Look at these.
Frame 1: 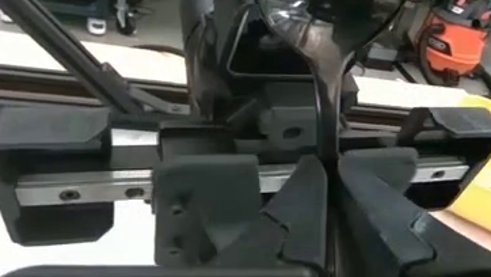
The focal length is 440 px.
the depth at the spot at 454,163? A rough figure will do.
Its depth is about 17 cm.
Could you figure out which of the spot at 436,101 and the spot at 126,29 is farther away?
I'd go with the spot at 126,29.
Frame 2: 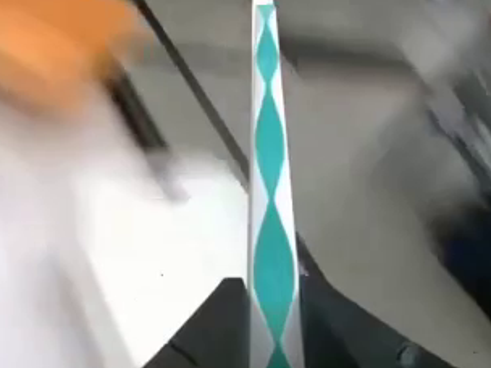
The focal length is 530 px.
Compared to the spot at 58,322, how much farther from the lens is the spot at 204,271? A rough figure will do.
Something like 10 cm.
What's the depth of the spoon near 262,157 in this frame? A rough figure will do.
Close to 11 cm.
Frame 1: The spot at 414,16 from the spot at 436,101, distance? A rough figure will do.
That's roughly 271 cm.
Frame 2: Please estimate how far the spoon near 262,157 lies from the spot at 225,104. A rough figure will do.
My estimate is 220 cm.
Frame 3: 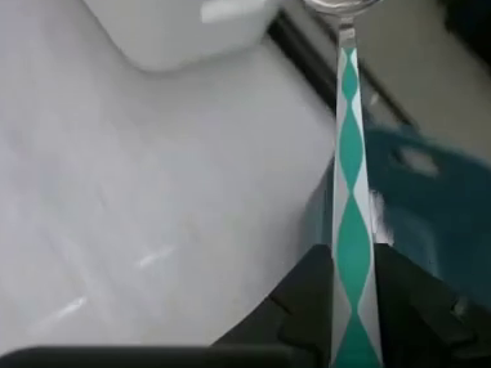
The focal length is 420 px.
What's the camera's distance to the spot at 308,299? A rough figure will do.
Maybe 7 cm.
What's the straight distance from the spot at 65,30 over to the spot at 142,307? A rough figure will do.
20 cm or so.
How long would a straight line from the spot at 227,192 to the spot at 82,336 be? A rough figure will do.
That's roughly 12 cm.
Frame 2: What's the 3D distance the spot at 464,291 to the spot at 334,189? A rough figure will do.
Looks like 72 cm.
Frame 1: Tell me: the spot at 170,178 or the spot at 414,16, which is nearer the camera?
The spot at 170,178 is closer.
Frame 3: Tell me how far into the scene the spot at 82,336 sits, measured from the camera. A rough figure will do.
Close to 22 cm.
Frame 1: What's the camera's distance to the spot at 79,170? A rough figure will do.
The depth is 15 cm.
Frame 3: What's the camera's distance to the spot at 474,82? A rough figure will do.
Somewhere near 193 cm.
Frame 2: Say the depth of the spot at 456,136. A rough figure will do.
About 251 cm from the camera.
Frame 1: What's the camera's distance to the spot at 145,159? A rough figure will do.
Around 15 cm.
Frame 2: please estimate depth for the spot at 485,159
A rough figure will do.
Close to 236 cm.
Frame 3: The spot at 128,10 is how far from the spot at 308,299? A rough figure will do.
Around 25 cm.
